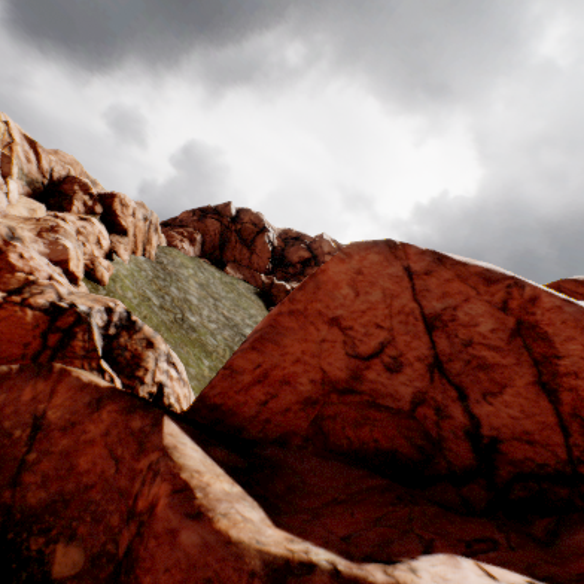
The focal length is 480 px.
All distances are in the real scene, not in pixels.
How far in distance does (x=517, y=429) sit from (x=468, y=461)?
6.75 feet

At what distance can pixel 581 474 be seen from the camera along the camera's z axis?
55.3ft

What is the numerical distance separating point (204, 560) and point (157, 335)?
12.0 metres

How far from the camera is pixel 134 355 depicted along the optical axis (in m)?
19.4

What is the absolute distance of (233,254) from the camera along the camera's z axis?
70438mm

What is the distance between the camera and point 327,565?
986 centimetres

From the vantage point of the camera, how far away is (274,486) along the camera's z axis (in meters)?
12.6

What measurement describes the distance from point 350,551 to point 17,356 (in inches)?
498

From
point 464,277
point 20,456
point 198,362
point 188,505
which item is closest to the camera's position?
point 188,505

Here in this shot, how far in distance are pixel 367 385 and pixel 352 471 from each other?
521 cm

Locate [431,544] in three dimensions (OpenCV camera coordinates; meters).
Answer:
(2.89, 5.22, 10.87)

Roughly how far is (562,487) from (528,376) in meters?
3.64

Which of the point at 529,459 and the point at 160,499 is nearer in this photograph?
the point at 160,499

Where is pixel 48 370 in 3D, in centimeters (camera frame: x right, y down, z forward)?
(-761, 238, 1487)

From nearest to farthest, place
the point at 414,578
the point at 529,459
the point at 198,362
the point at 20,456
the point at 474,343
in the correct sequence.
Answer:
the point at 414,578, the point at 20,456, the point at 529,459, the point at 474,343, the point at 198,362

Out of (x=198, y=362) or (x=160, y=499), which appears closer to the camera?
(x=160, y=499)

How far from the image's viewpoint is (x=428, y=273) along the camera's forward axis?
22.1 m

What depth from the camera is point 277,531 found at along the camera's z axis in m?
10.8

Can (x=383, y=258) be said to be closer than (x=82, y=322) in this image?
No

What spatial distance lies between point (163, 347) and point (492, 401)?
1313cm

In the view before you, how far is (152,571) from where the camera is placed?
9877mm

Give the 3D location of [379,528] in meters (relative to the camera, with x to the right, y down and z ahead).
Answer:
(1.91, 5.20, 11.49)

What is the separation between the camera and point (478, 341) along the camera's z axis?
1982cm
